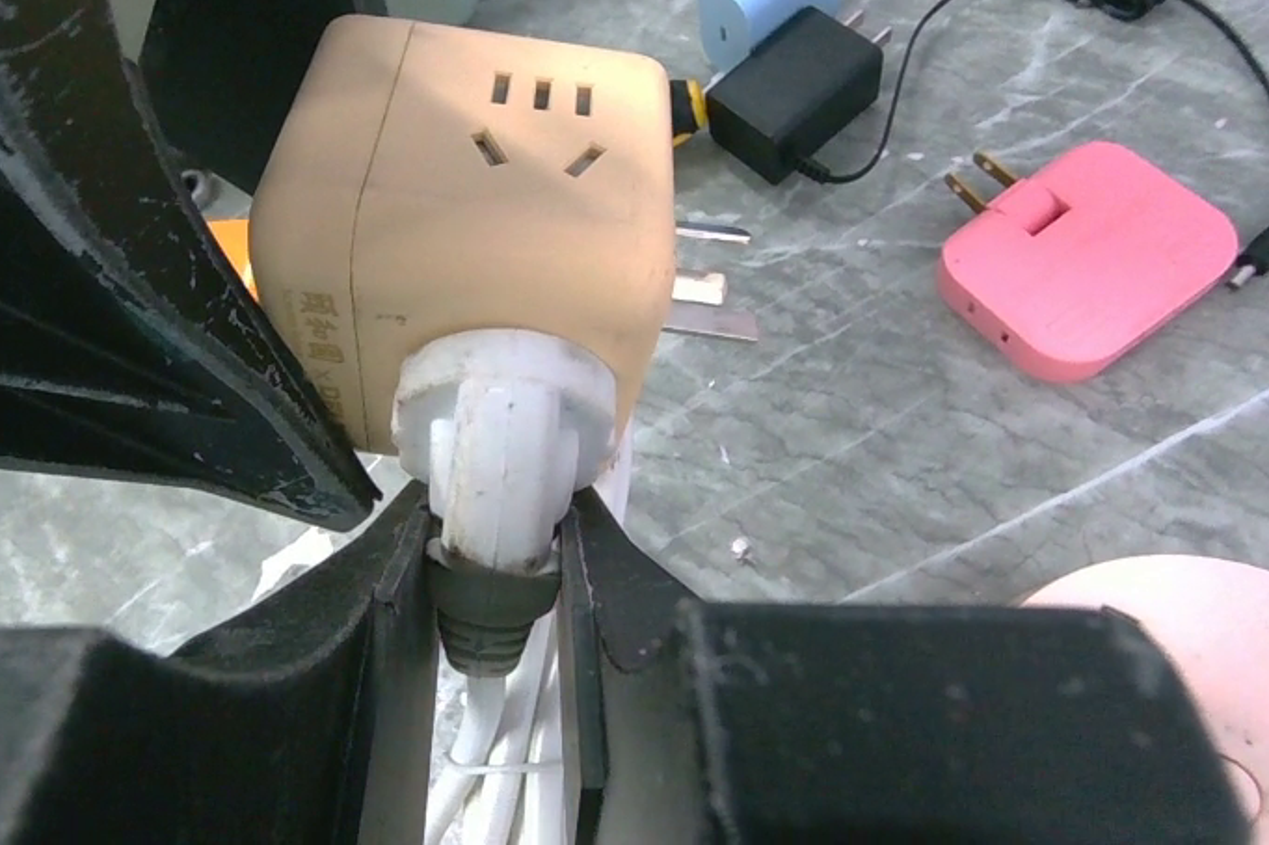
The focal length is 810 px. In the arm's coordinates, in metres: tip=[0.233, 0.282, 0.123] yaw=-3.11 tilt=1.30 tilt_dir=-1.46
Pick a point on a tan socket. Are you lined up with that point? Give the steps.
Tan socket: pixel (462, 211)
Spot straight below the gripper: (508, 496)
Gap right in the image: about 0.012 m, ignoring height (the point only appears left of the landing spot because of the viewpoint)
Gap up in the image: about 0.023 m
Image right, in the arm's axes = (cos(yaw), sin(yaw)) = (cos(-3.11), sin(-3.11)) = (-1.000, -0.032)
Image up, in the arm's axes = (-sin(yaw), cos(yaw)) = (0.032, -1.000)
Move = gap right * image right + gap up * image up = 0.012 * (-1.000, -0.032) + 0.023 * (0.032, -1.000) = (-0.011, -0.023) m
Goal = tip + move = (0.233, 0.282) + (-0.011, -0.023) = (0.222, 0.259) m
Distance to move = sqrt((-0.011)^2 + (-0.023)^2) = 0.025 m
Lined up (within 0.02 m)? 0.025 >= 0.02, so no
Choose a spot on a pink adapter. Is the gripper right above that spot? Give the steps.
Pink adapter: pixel (1096, 248)
Spot straight below the gripper: (508, 496)
Gap right in the image: about 0.143 m
Gap up in the image: about 0.088 m
Image right, in the arm's axes = (cos(yaw), sin(yaw)) = (cos(-3.11), sin(-3.11)) = (-1.000, -0.032)
Image up, in the arm's axes = (-sin(yaw), cos(yaw)) = (0.032, -1.000)
Move = gap right * image right + gap up * image up = 0.143 * (-1.000, -0.032) + 0.088 * (0.032, -1.000) = (-0.140, -0.093) m
Goal = tip + move = (0.233, 0.282) + (-0.140, -0.093) = (0.093, 0.189) m
Distance to move = sqrt((-0.140)^2 + (-0.093)^2) = 0.168 m
Lined up (within 0.02 m)? 0.168 >= 0.02, so no
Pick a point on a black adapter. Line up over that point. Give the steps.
Black adapter: pixel (801, 86)
Spot straight below the gripper: (508, 496)
Gap right in the image: about 0.071 m
Gap up in the image: about 0.158 m
Image right, in the arm's axes = (cos(yaw), sin(yaw)) = (cos(-3.11), sin(-3.11)) = (-1.000, -0.032)
Image up, in the arm's axes = (-sin(yaw), cos(yaw)) = (0.032, -1.000)
Move = gap right * image right + gap up * image up = 0.071 * (-1.000, -0.032) + 0.158 * (0.032, -1.000) = (-0.066, -0.160) m
Goal = tip + move = (0.233, 0.282) + (-0.066, -0.160) = (0.167, 0.122) m
Distance to move = sqrt((-0.066)^2 + (-0.160)^2) = 0.173 m
Lined up to begin with (within 0.02 m)? 0.173 >= 0.02, so no
